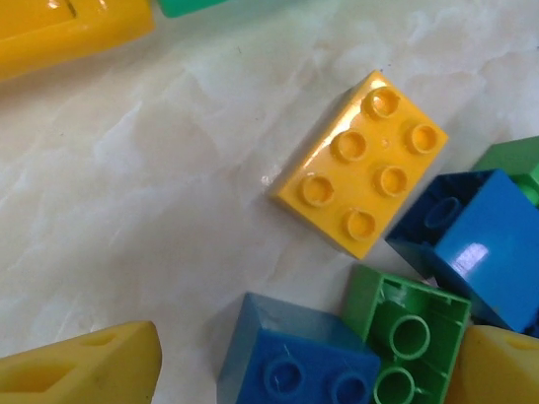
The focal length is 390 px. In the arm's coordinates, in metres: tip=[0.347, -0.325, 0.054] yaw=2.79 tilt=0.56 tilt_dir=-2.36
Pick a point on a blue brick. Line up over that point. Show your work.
Blue brick: pixel (295, 377)
Where the gripper would land: (310, 343)
Offset right in the image ≈ -0.004 m
Offset up in the image ≈ -0.007 m
Image right, in the arm's axes = (cos(yaw), sin(yaw)) = (cos(2.79), sin(2.79)) = (-0.939, 0.344)
Image up, in the arm's axes = (-sin(yaw), cos(yaw)) = (-0.344, -0.939)
Move = offset right × image right + offset up × image up = -0.004 × (-0.939, 0.344) + (-0.007) × (-0.344, -0.939) = (0.006, 0.005) m
New position = tip + move = (0.347, -0.325) + (0.006, 0.005) = (0.353, -0.320) m
Distance to move = √(0.006² + 0.005²) = 0.008 m
Lined up to begin with (within 0.02 m)? 0.008 < 0.02, so yes
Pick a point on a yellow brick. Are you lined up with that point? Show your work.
Yellow brick: pixel (362, 165)
Where the gripper would land: (310, 343)
Offset right in the image ≈ 0.019 m
Offset up in the image ≈ 0.046 m
Image right, in the arm's axes = (cos(yaw), sin(yaw)) = (cos(2.79), sin(2.79)) = (-0.939, 0.344)
Image up, in the arm's axes = (-sin(yaw), cos(yaw)) = (-0.344, -0.939)
Move = offset right × image right + offset up × image up = 0.019 × (-0.939, 0.344) + 0.046 × (-0.344, -0.939) = (-0.034, -0.037) m
New position = tip + move = (0.347, -0.325) + (-0.034, -0.037) = (0.313, -0.362) m
Distance to move = √((-0.034)² + (-0.037)²) = 0.050 m
Lined up (within 0.02 m)? 0.050 ≥ 0.02, so no
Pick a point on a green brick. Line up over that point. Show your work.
Green brick: pixel (408, 341)
Where the gripper would land: (310, 343)
Offset right in the image ≈ 0.036 m
Offset up in the image ≈ -0.007 m
Image right, in the arm's axes = (cos(yaw), sin(yaw)) = (cos(2.79), sin(2.79)) = (-0.939, 0.344)
Image up, in the arm's axes = (-sin(yaw), cos(yaw)) = (-0.344, -0.939)
Move = offset right × image right + offset up × image up = 0.036 × (-0.939, 0.344) + (-0.007) × (-0.344, -0.939) = (-0.031, 0.019) m
New position = tip + move = (0.347, -0.325) + (-0.031, 0.019) = (0.316, -0.306) m
Distance to move = √((-0.031)² + 0.019²) = 0.036 m
Lined up to begin with (within 0.02 m)? 0.036 ≥ 0.02, so no
